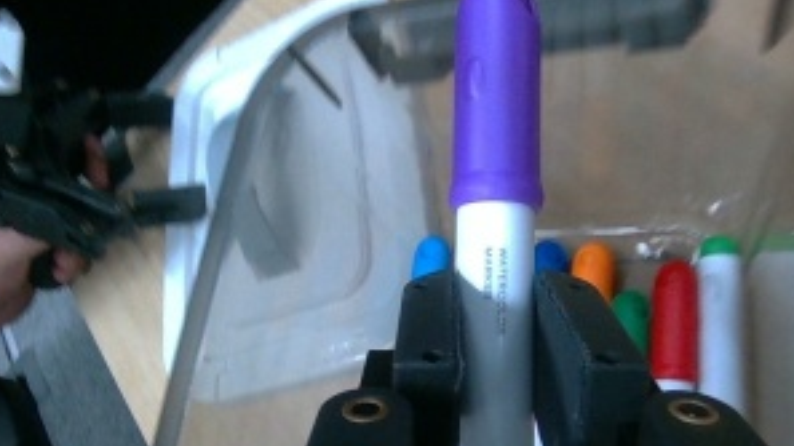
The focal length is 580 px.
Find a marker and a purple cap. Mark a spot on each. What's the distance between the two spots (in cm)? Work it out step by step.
Marker: at (720, 257), depth ≈ 21.7 cm
Purple cap: at (498, 28), depth ≈ 10.6 cm
Gap in the image plane ≈ 10.1 cm
Depth gap = 21.7 - 10.6 = 11.1 cm
Straight-line distance = sqrt(gap in the image plane^2 + depth gap^2) = sqrt(10.1^2 + 11.1^2) = 15.0 cm
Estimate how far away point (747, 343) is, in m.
0.211
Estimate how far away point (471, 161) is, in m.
0.105
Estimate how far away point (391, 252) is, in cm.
28.8
